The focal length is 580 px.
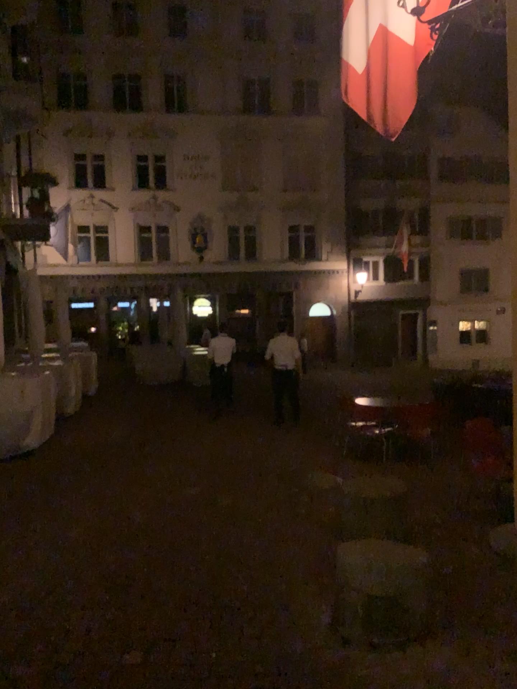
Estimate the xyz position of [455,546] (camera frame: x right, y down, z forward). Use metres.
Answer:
(1.39, 1.47, 4.05)

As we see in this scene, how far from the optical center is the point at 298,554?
4012 millimetres

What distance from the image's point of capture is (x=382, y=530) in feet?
13.3

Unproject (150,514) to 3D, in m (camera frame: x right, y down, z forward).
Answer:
(-0.86, 1.43, 4.64)

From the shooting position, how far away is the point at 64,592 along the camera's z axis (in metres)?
3.40

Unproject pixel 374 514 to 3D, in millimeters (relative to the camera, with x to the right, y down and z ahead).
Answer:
(854, 1295, 4203)

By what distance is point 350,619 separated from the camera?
2.90 metres

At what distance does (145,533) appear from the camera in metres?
4.29

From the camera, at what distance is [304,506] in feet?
15.9

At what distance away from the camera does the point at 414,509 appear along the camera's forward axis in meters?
4.54

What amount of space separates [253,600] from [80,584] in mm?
1063

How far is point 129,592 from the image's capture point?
11.2 feet

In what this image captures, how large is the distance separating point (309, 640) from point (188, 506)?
2075 millimetres

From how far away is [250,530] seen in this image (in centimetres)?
440
